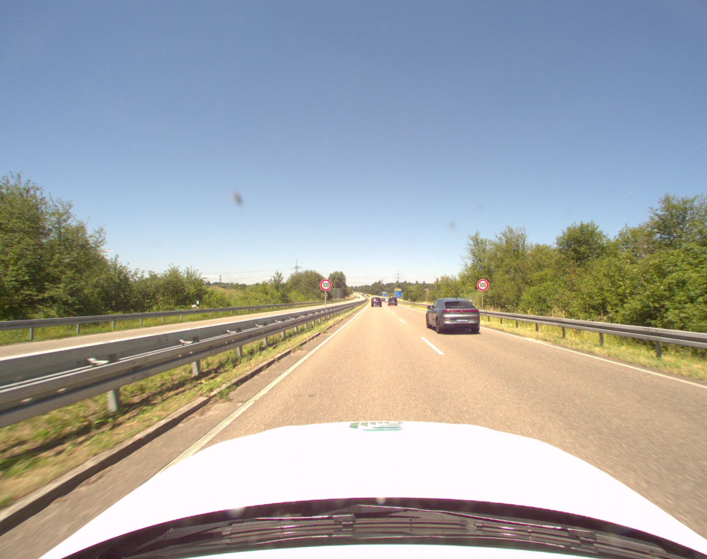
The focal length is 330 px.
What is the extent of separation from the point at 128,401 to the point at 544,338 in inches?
458

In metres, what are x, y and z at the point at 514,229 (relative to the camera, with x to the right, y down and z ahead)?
(14.52, -4.44, 29.26)

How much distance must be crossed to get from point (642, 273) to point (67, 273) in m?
28.6

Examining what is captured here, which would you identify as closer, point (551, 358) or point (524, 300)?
point (551, 358)

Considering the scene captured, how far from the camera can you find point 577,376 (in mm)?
5838

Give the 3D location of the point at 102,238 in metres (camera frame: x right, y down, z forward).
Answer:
(-15.94, -2.54, 22.34)

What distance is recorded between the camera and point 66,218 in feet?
67.4

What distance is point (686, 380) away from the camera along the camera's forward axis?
17.5 feet

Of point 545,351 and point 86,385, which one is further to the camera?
point 545,351

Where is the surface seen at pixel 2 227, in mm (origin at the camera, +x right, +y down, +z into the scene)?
(-19094, -2728, 19473)

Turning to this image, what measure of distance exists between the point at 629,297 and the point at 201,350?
16.0m

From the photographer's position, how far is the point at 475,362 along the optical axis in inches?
298

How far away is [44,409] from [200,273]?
3184 cm

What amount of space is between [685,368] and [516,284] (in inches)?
702

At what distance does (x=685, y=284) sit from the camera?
32.3ft

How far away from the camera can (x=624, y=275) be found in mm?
13521

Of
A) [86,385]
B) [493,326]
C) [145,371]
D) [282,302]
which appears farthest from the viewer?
[282,302]

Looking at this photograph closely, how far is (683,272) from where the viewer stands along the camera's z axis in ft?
33.5

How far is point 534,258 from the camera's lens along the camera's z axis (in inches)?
907

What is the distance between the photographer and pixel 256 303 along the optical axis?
4359 centimetres

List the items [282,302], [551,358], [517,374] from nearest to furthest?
1. [517,374]
2. [551,358]
3. [282,302]

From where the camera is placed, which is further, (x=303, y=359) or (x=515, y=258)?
(x=515, y=258)

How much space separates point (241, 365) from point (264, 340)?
3.54m
